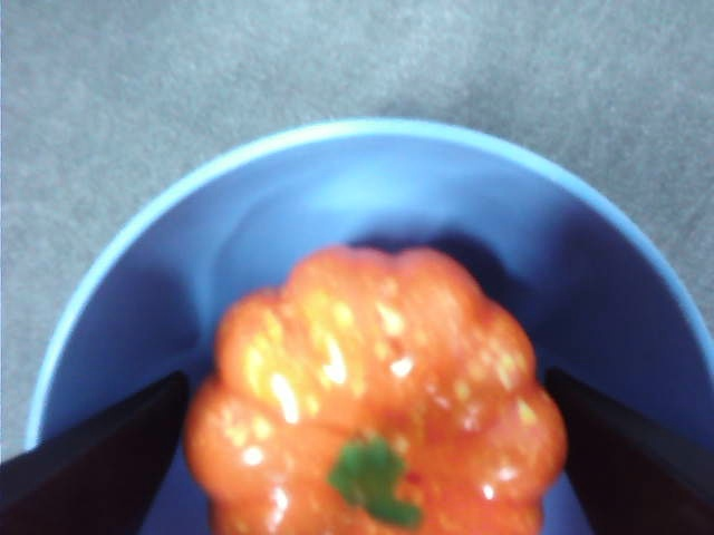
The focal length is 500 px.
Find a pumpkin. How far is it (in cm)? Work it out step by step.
Pixel: (374, 390)
Edges: (199, 390), (544, 390)
Apparent span = 544 - 199 = 345 px
Real span ≈ 7.1 cm
Distance from the camera = focal length × real span / apparent span = 500 × 7.1 / 345 = 10.3 cm
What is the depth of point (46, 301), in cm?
15.3
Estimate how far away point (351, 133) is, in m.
0.10
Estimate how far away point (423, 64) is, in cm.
15.8
